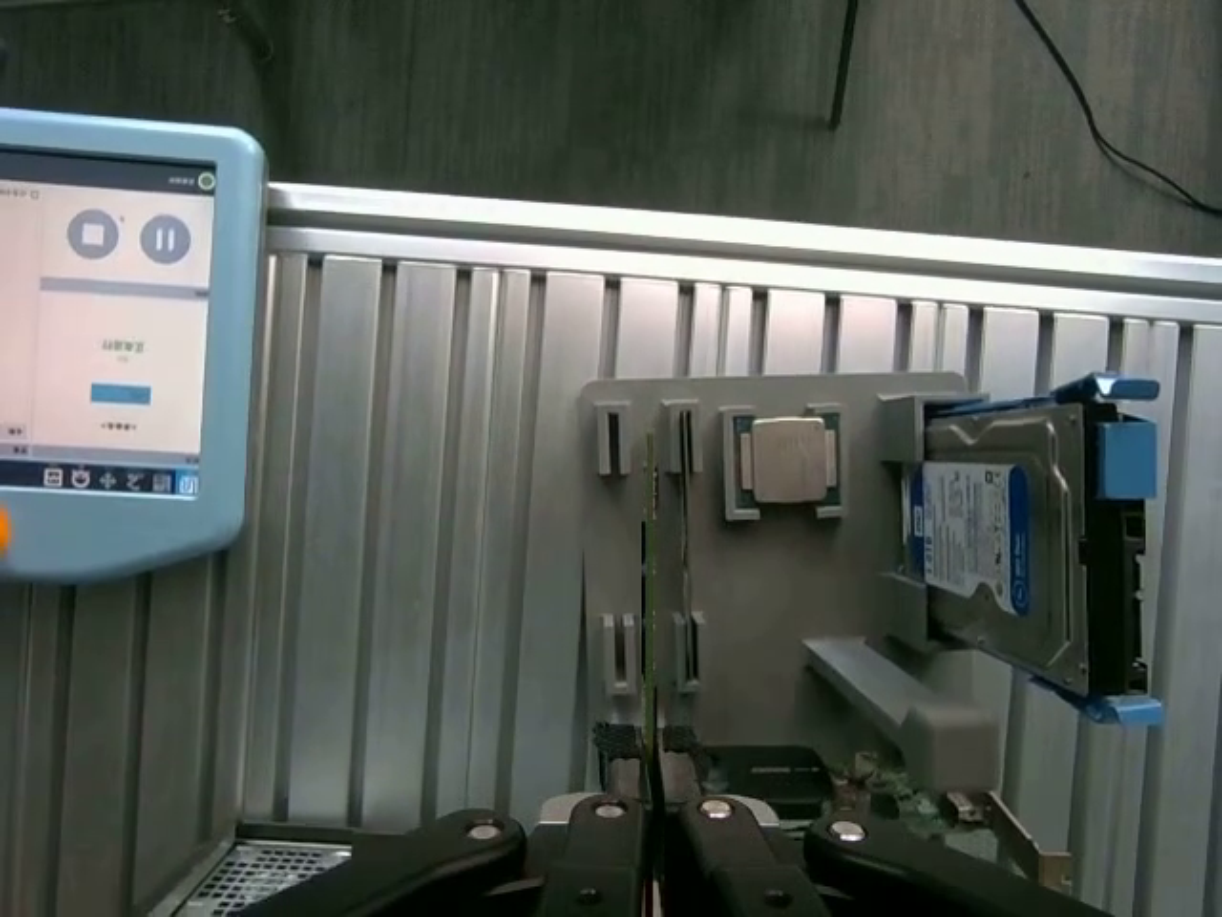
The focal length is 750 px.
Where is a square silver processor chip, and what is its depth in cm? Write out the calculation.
Pixel: (787, 444)
Edges: (789, 417), (789, 503)
Span in the image = 503 - 417 = 86 px
Real span: about 4.4 cm
Distance from the camera = focal length * real span / span in the image = 750 * 4.4 / 86 = 38.4 cm
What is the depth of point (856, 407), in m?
0.403
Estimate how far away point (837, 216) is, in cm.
128.7
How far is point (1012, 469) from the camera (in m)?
0.295
